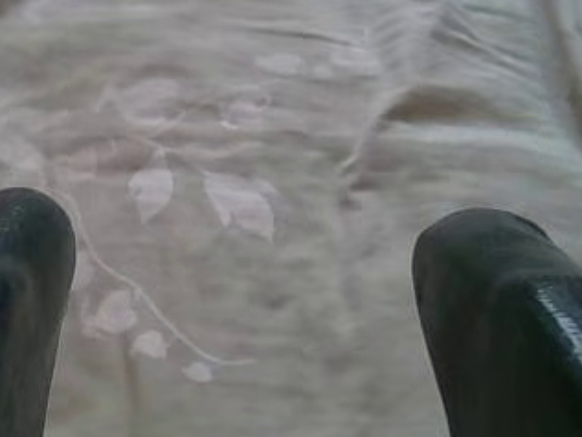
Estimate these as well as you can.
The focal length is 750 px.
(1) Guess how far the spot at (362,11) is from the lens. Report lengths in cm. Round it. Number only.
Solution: 42
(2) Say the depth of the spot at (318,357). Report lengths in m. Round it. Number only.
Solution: 0.30
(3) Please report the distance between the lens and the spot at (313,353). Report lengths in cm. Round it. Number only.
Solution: 30
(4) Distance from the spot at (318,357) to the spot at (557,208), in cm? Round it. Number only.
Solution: 14
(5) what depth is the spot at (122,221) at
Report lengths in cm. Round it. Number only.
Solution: 32
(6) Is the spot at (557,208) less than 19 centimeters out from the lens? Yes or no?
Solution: no
